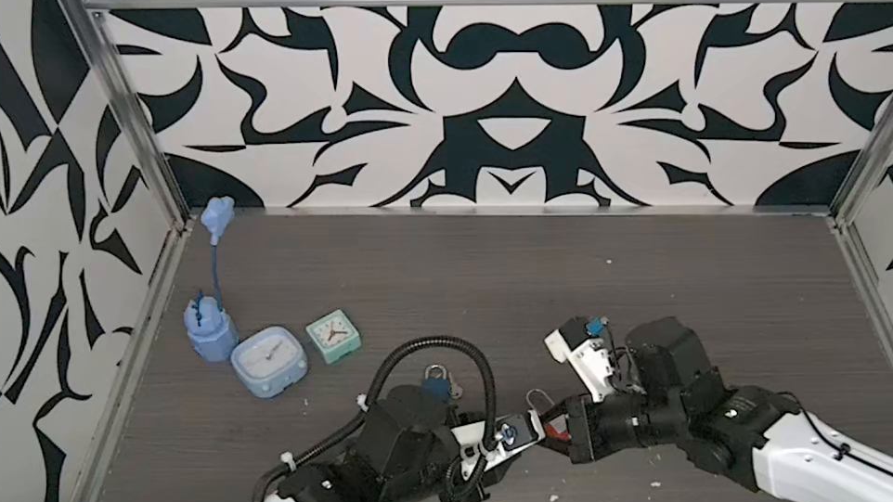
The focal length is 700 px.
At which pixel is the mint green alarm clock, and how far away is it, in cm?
(334, 332), 104.9 cm
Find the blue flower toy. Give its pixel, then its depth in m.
(212, 335), 0.999 m
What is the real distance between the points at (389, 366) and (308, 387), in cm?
46.2
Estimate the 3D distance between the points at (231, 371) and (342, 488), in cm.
46.2
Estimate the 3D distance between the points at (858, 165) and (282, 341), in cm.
100.1
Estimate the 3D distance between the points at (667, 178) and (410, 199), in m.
0.46
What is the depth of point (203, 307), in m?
0.99
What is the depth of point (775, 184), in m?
1.25
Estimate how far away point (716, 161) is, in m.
1.22
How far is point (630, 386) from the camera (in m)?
0.71
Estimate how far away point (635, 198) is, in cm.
129.1
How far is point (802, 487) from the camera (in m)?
0.56
